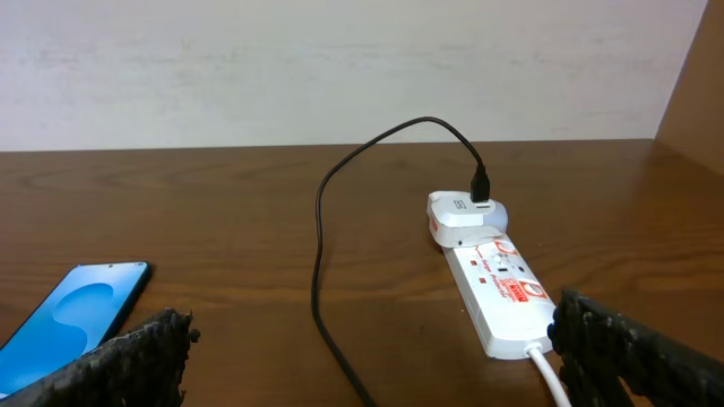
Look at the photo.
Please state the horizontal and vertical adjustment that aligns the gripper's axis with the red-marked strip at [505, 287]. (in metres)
right: 0.119 metres, down: 0.118 metres
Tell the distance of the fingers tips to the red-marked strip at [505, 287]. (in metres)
0.241 metres
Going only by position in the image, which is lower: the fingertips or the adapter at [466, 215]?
the fingertips
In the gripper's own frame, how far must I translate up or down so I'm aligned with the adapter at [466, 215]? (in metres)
down: 0.080 metres
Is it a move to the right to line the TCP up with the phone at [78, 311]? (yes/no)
no
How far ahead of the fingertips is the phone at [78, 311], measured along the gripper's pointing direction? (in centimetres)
16.5 centimetres
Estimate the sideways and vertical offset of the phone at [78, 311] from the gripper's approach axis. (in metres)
left: 0.235 metres, down: 0.138 metres
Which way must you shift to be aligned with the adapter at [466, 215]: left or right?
right
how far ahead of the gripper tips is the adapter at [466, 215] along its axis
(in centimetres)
23.0 centimetres
